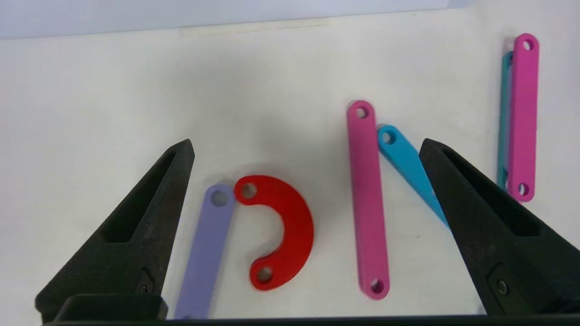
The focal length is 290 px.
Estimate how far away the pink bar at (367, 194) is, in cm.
18.9
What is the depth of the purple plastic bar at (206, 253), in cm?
16.3
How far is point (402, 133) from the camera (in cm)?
20.9
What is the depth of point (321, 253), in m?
0.187
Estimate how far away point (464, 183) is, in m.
0.090
